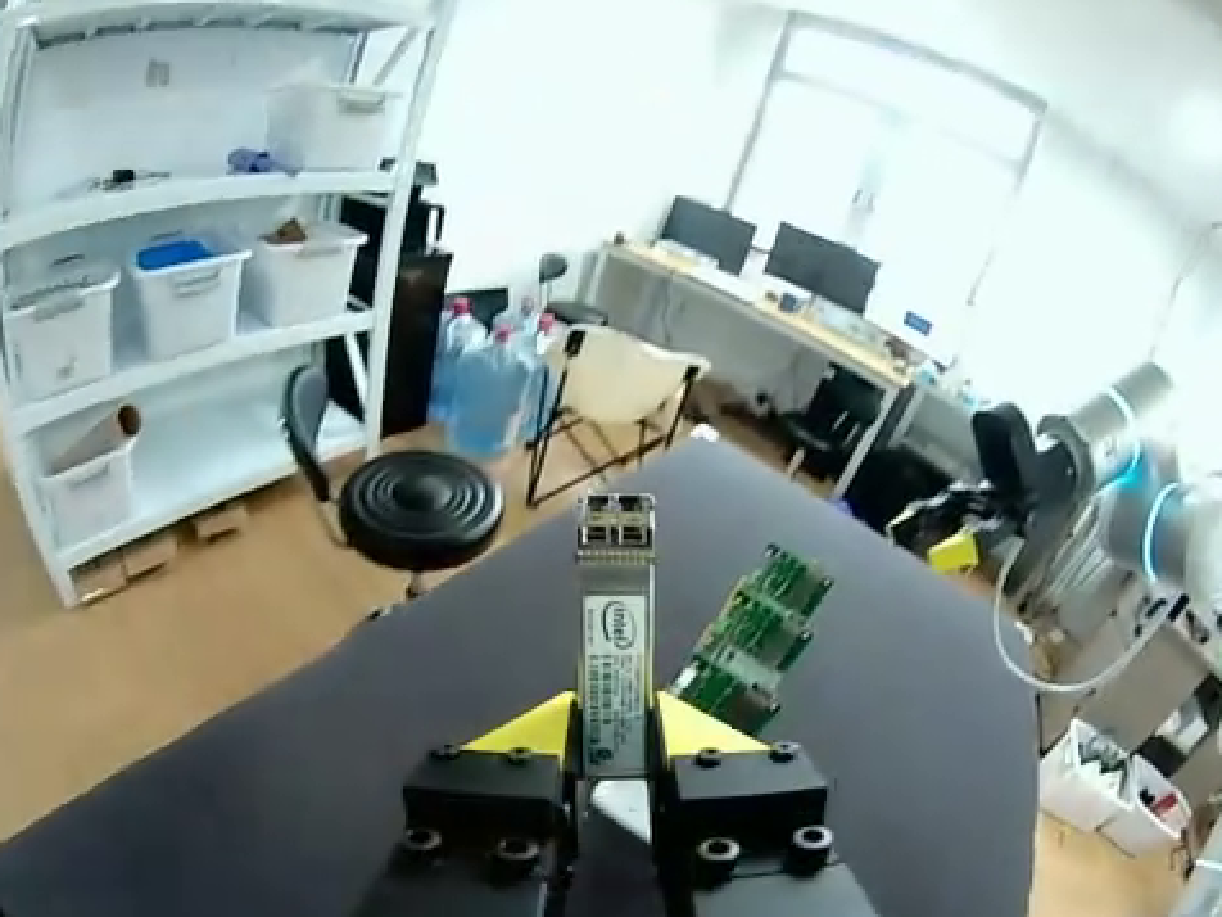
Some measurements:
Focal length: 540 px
Q1. What's the camera depth reading for the white label, in centimetres? Round it.
A1. 12 cm.

